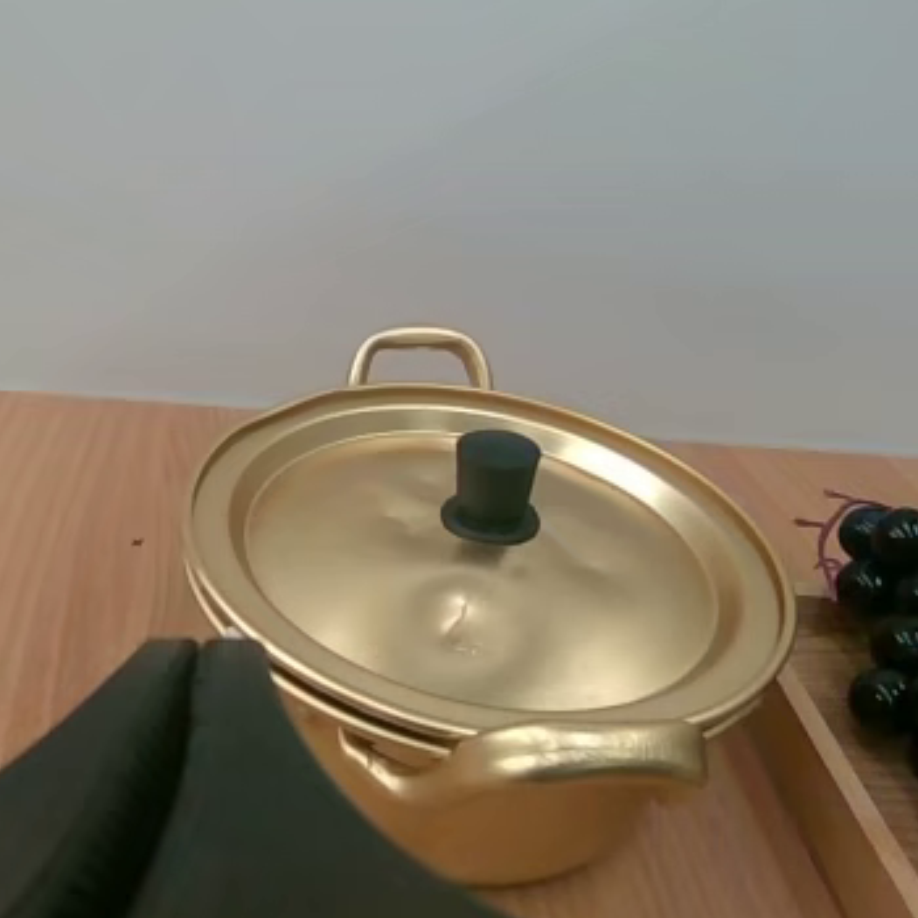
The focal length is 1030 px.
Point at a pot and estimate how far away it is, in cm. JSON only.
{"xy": [512, 615], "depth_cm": 25.6}
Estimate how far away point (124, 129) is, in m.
0.432
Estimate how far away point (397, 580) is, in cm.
26.6
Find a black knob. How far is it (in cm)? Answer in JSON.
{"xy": [489, 510], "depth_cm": 27.7}
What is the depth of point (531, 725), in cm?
20.4
